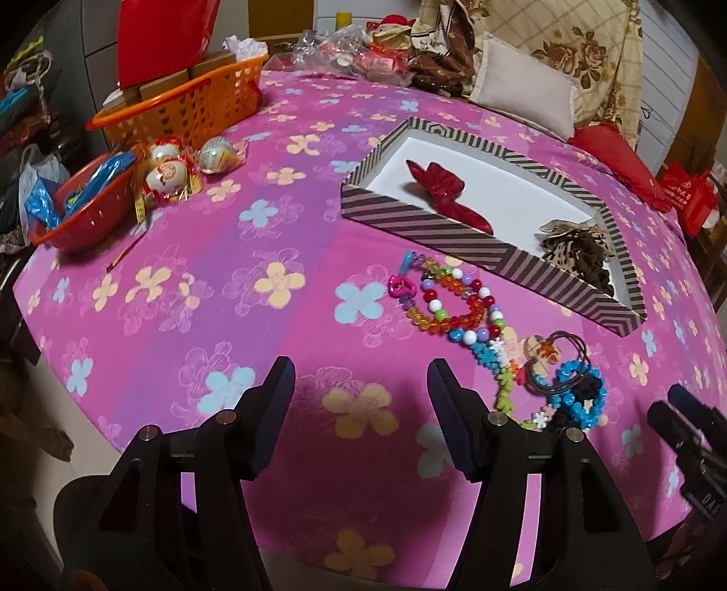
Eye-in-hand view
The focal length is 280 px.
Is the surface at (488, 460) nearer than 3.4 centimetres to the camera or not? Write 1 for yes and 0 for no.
0
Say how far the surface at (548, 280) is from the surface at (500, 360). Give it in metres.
Best guess: 0.092 metres.
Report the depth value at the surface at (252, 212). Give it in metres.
Around 0.251 metres.
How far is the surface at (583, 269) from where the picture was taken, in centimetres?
The camera is 22.2 centimetres from the surface at (583, 269).
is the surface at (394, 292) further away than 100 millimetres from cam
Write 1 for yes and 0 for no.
1
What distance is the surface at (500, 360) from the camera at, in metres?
That's 0.168 metres.
